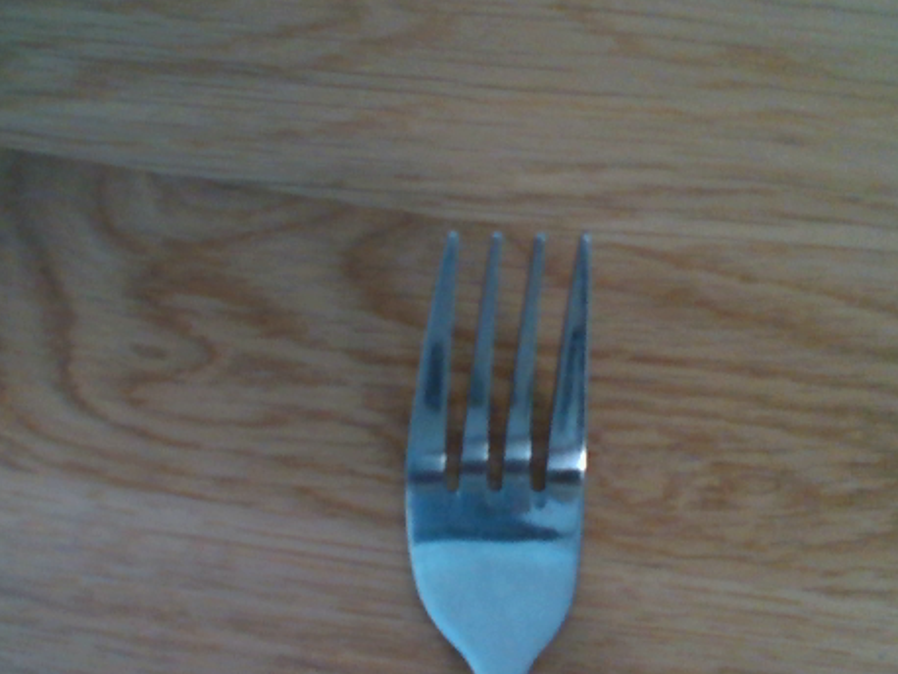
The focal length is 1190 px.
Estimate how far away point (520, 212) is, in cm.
19.1
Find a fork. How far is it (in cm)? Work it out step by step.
Position in the image: (497, 543)
Edges: (410, 548), (576, 552)
Apparent size = sqrt((576 - 410)^2 + (552 - 548)^2) = 166 px
Physical size ≈ 2.5 cm
Distance from the camera = focal length * physical size / apparent size = 1190 * 2.5 / 166 = 17.9 cm
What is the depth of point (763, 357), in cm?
18.8
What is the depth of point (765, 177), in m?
0.19
